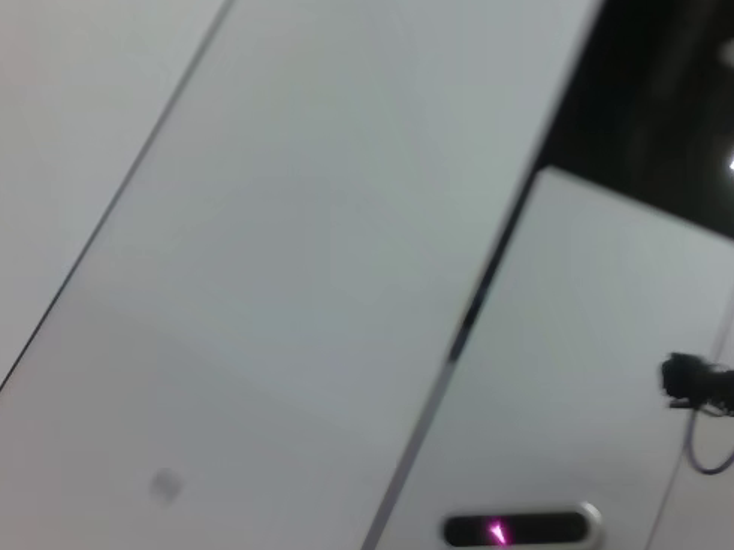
<question>The spot at (467, 366) is further than the spot at (450, 172) by how much (centimeters)? Tell me briefly.</question>
<answer>By about 49.0 cm.</answer>
<question>How far away from the viewer does the spot at (582, 292) sit (centimeters)? Answer in a sentence.</question>
<answer>That's 151.1 cm.</answer>
<question>In this image, is the spot at (440, 289) over 50 cm away from the camera?</question>
<answer>Yes.</answer>
<question>The spot at (254, 215) is how far from the camera (centimeters)? Tell me briefly.</question>
<answer>93.7 cm.</answer>
<question>Tell me the distance from the viewpoint to the spot at (453, 9). Give it in centimeters. Answer in a sentence.</question>
<answer>That's 105.4 cm.</answer>
